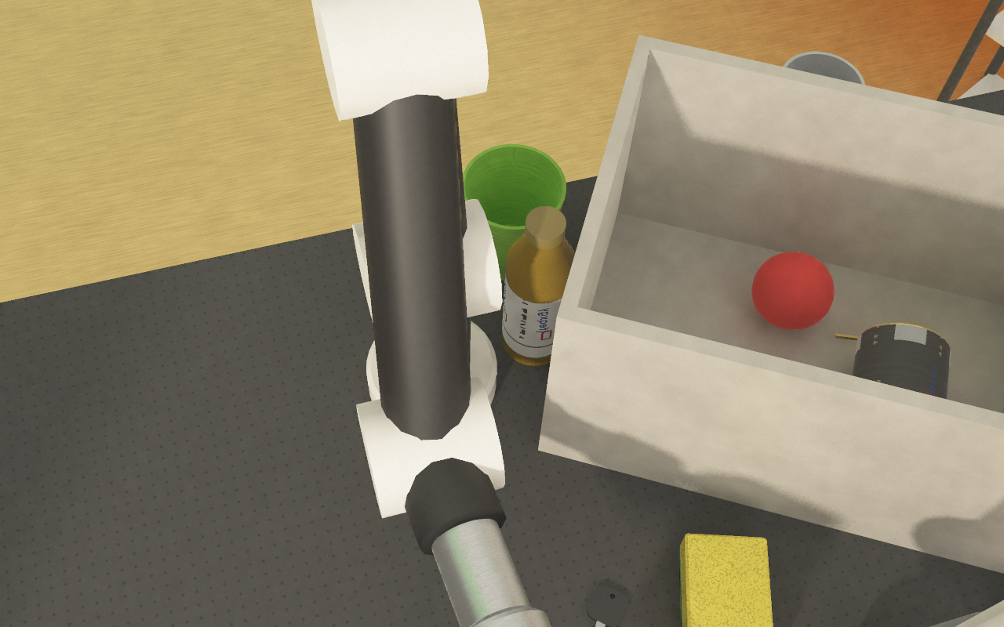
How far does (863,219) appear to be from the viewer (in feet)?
3.217

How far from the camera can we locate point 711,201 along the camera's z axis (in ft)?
3.331

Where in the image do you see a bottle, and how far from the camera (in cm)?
(536,286), 87.9 cm

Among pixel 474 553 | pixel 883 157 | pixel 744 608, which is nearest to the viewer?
pixel 474 553

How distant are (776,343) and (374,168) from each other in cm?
45.2

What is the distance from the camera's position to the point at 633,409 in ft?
2.757

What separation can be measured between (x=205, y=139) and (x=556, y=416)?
4.647 feet

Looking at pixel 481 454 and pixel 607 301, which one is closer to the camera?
pixel 481 454

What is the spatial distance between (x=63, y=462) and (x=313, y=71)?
1.396 metres

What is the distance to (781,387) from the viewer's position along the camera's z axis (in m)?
0.757

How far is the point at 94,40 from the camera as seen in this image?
2224 millimetres

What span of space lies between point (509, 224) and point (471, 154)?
1.081 meters

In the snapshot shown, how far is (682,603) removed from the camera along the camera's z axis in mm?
875

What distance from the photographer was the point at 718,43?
2.267 metres

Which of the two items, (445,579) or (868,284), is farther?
(868,284)

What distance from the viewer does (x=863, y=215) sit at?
97.5 cm

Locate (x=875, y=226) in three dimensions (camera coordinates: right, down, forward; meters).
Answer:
(0.318, -0.074, 0.984)

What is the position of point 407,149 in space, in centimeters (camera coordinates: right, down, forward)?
(-5.6, -9.8, 68.7)
